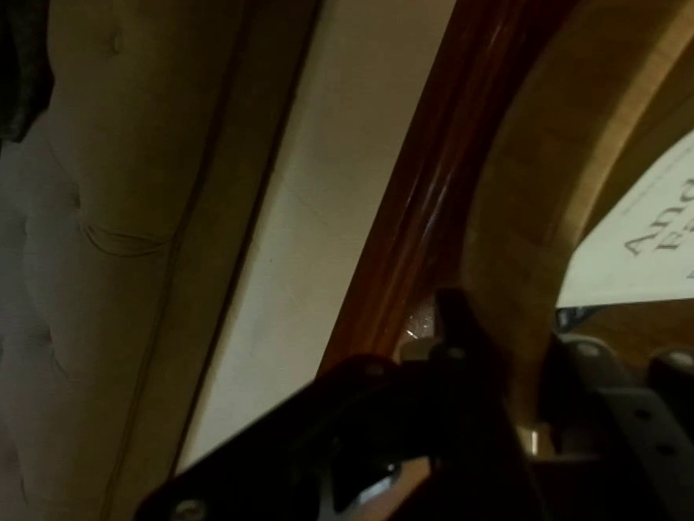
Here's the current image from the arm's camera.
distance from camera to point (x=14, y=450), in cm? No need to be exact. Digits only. 68
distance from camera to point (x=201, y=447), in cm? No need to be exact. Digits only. 70
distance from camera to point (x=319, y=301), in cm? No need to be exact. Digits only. 51
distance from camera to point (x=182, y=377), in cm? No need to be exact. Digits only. 68
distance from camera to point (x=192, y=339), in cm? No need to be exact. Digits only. 66
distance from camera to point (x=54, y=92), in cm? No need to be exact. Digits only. 62
